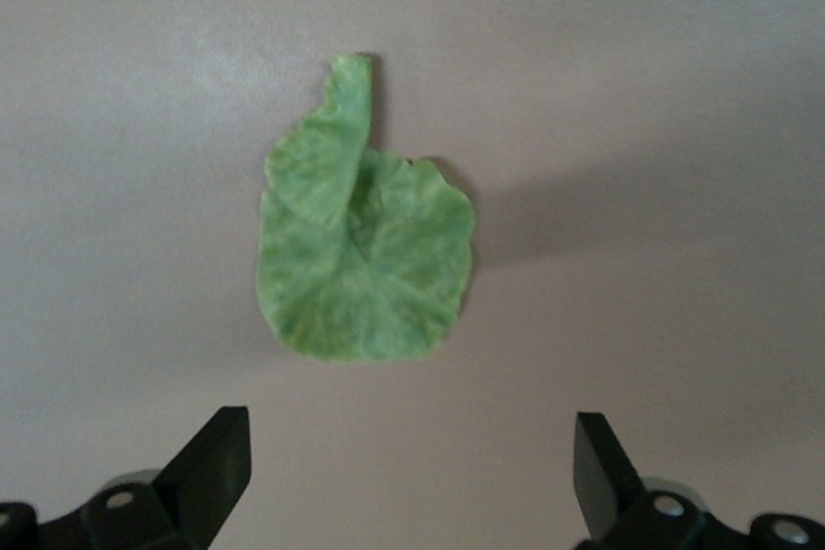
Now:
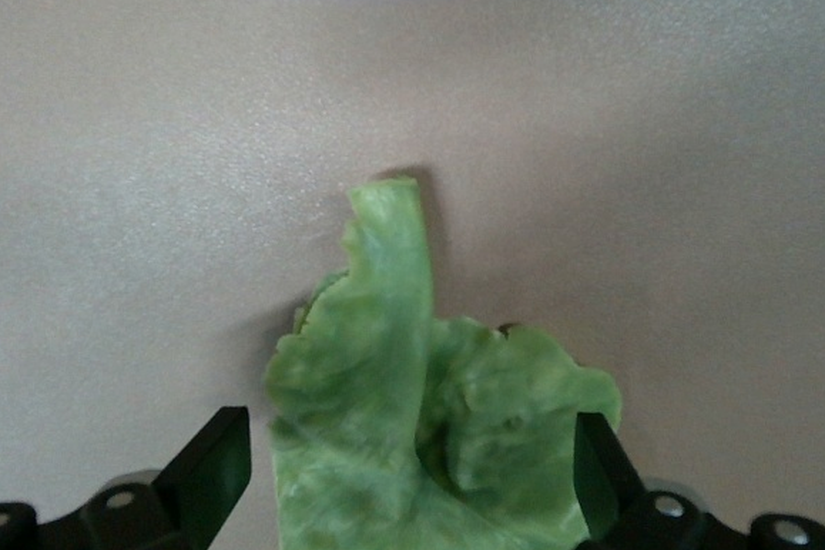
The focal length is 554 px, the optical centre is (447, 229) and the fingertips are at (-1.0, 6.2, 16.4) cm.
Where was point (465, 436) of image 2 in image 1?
[378, 224]
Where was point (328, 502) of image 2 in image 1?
[290, 253]
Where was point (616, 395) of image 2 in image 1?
[471, 214]
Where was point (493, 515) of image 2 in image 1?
[388, 278]
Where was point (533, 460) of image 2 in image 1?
[415, 247]
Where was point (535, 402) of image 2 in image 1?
[421, 208]
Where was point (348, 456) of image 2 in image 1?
[306, 226]
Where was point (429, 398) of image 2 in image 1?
[361, 197]
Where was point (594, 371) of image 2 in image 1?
[458, 194]
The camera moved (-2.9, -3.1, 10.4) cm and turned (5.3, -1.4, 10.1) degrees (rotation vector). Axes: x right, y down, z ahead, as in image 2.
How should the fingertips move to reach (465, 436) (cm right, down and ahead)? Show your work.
Match in image 1: (378, 224)
Lens distortion: small
With the camera's turn undone = (378, 224) rotated by (-5.3, 1.4, -10.1) degrees = (396, 286)
Parallax in y = 286 - 436 = -150 px
Pixels from centre = 286 - 229 = 57 px
Depth = (focal length × move down - pixels from centre × move ahead) / parallax = (554 × (-3.1) - 57 × 10.4) / (-150) = (-1717.4 - 592.8) / (-150) = -2310.2 / (-150) = 15.4 cm
Right of the camera = (x - centre x) × depth / focal length = (465 - 447) × 15.4 / 554 = 0.5 cm
Down from the camera = (y - centre y) × depth / focal length = (436 - 229) × 15.4 / 554 = 5.8 cm
From the fingertips = (right, down, depth) - fingertips = (0.5, 5.8, 15.4) - (-1.0, 6.2, 16.4) = (1.5, -0.4, -1.0) cm
Between the fingers? yes
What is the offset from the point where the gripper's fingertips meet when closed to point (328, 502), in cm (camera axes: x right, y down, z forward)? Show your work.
Match in image 1: (290, 253)
Lens distortion: small
With the camera's turn undone = (290, 253) rotated by (-5.3, 1.4, -10.1) degrees = (314, 330)
Parallax in y = 330 - 502 = -172 px
Pixels from centre = 330 - 229 = 101 px
Depth = (focal length × move down - pixels from centre × move ahead) / parallax = (554 × (-3.1) - 101 × 10.4) / (-172) = (-1717.4 - 1050.4) / (-172) = -2767.8 / (-172) = 16.1 cm
Right of the camera = (x - centre x) × depth / focal length = (328 - 447) × 16.1 / 554 = -3.5 cm
Down from the camera = (y - centre y) × depth / focal length = (502 - 229) × 16.1 / 554 = 7.9 cm
From the fingertips = (right, down, depth) - fingertips = (-3.5, 7.9, 16.1) - (-1.0, 6.2, 16.4) = (-2.5, 1.7, -0.3) cm
Between the fingers? maybe
